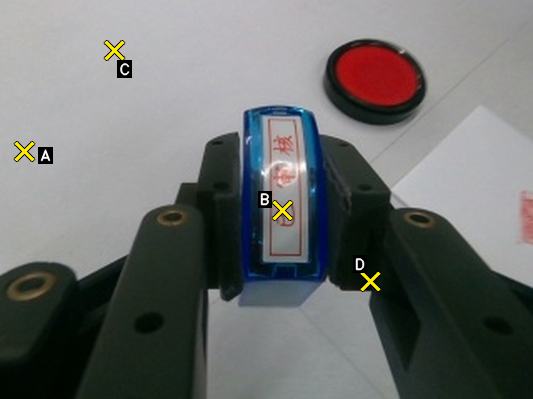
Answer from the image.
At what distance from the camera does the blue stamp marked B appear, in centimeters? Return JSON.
{"result_cm": 9.7}

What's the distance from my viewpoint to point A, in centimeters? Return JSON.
{"result_cm": 20.7}

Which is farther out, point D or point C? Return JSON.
{"result": "point C"}

